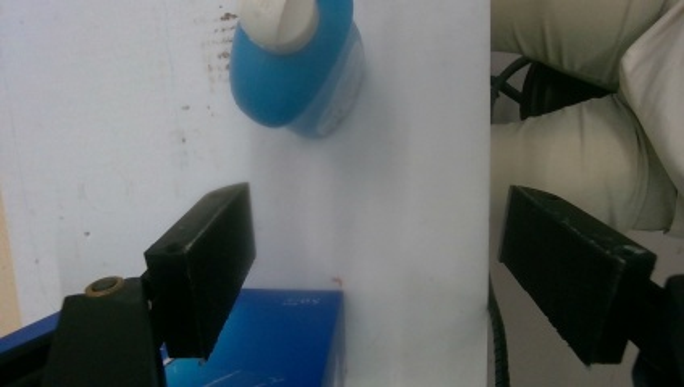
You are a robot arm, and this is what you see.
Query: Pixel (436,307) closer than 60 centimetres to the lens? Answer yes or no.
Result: yes
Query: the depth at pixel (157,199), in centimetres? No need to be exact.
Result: 35 centimetres
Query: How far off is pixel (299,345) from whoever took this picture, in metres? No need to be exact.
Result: 0.26 metres
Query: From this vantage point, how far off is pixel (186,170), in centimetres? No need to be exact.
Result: 35 centimetres
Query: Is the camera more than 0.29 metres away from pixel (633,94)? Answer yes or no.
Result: yes
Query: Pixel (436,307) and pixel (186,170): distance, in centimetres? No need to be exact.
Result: 28 centimetres
